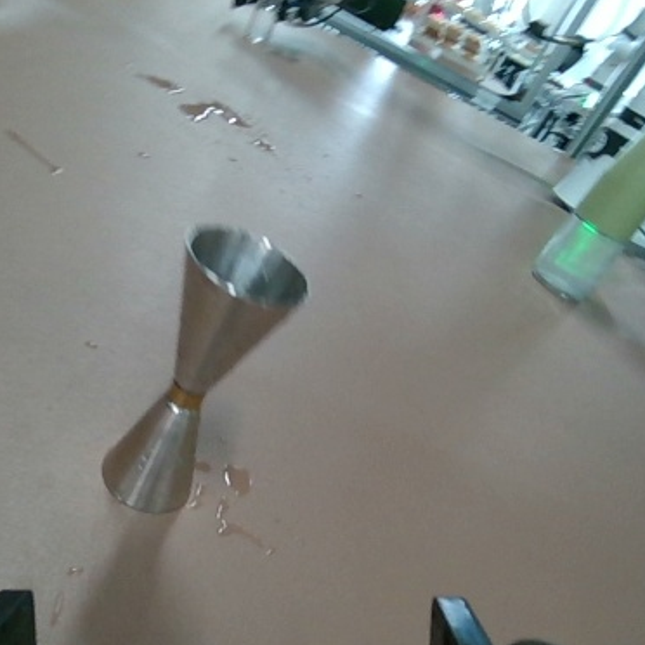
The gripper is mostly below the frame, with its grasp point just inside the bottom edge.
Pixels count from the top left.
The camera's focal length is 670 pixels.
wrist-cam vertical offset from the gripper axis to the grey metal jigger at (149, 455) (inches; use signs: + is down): -0.7
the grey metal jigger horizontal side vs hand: left
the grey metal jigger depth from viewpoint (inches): 11.2
